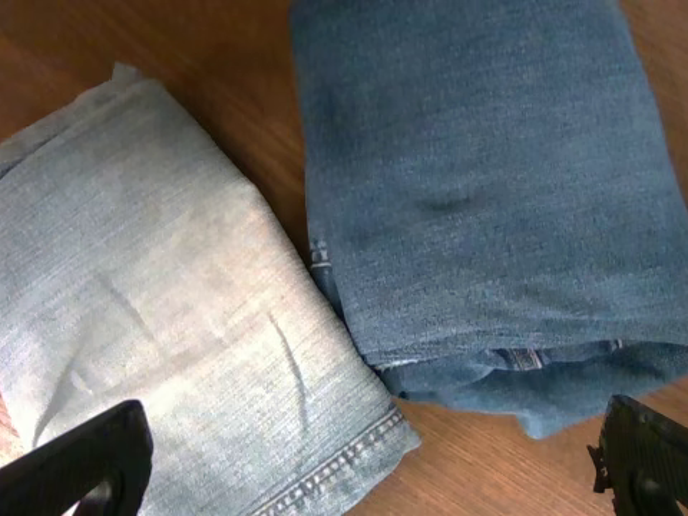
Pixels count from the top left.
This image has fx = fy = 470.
In this image, the depth of the point at 595,394 is roughly 220 mm.
Out of the point at 399,490 and the point at 381,283, the one further from the camera is the point at 399,490.
The point at 624,83 has a depth from the camera of 222 mm.
The point at 3,156 is at a depth of 247 mm.
The z-distance from the camera to the point at 215,462 is 215 mm.
The camera depth at the point at 574,452 is 241 mm.
From the point at 624,83 to the point at 595,394 it is 156 mm.
